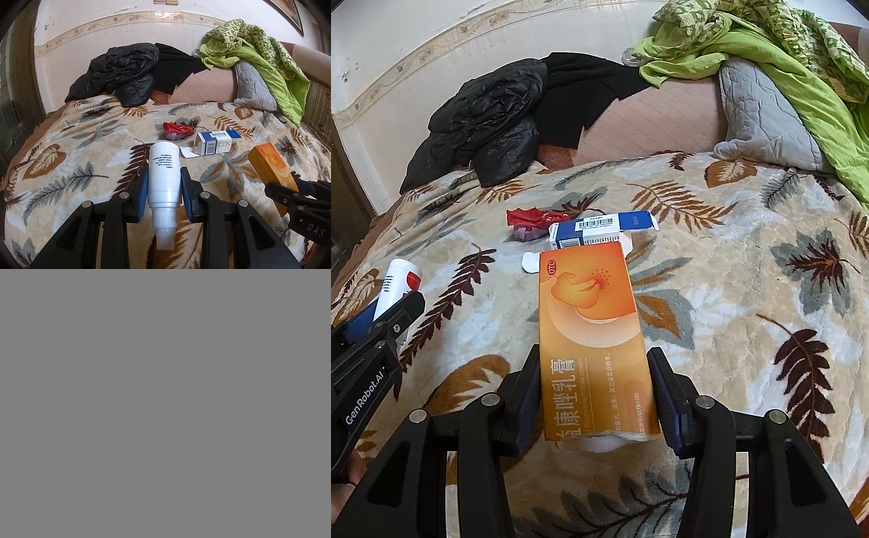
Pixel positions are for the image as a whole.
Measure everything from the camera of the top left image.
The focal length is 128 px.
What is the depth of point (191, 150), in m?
0.286
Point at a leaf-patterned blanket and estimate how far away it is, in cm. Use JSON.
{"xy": [83, 144], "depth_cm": 30.0}
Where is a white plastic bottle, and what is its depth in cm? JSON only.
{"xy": [164, 169], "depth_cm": 10.3}
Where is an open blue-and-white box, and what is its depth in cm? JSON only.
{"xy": [216, 142], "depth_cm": 26.2}
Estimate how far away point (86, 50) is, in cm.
58.8
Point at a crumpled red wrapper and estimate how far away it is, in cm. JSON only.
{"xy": [177, 130], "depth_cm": 30.7}
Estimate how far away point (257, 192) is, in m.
0.177
